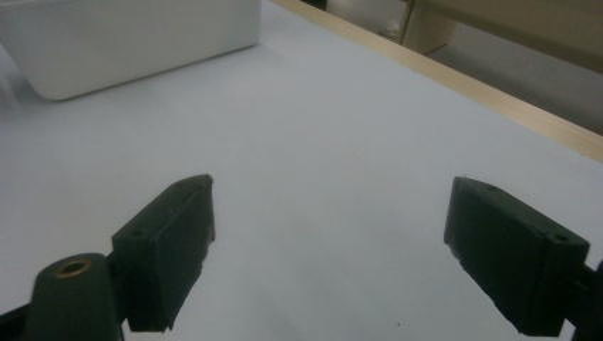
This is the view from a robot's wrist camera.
- The spot at (519, 183) and the tray at (130, 43): distance? (Unit: metres) Just the number.
= 0.397
- what depth is the spot at (582, 115) at
(Unit: metres) Just the number.
= 1.579
- distance camera the tray at (130, 43)
(Unit: metres) Just the number.
= 0.315
- What's the depth of the spot at (236, 23) in this frame? (Unit: metres) Just the number.
= 0.378
- Between the spot at (236, 23) and the spot at (582, 115), how far is it? (Unit: metres) Just the number.
= 1.945
- what is distance of the spot at (401, 189) to the camera
(Unit: metres) Just the number.
= 0.258
- Looking at this photo, what's the depth of the spot at (317, 81)? (Unit: metres) Just the number.
= 0.370
